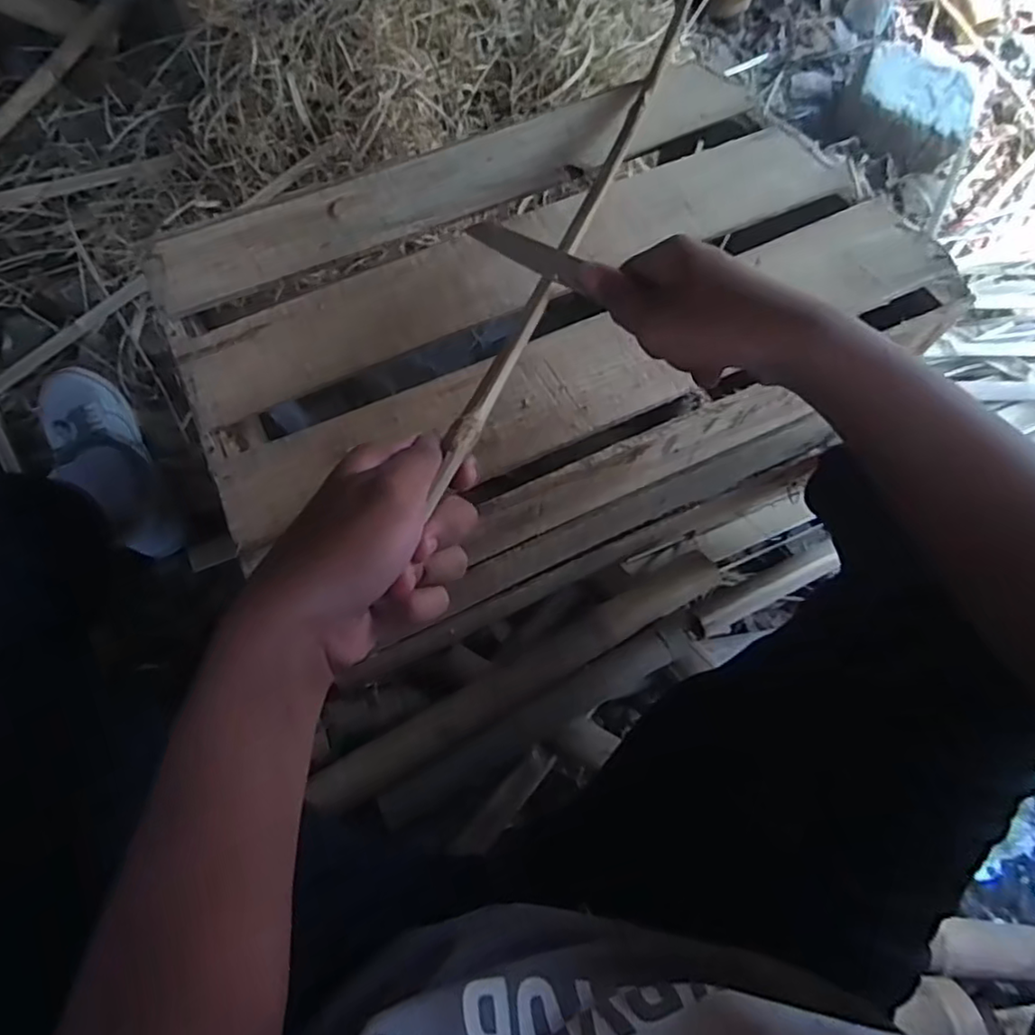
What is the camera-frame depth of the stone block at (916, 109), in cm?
115.5
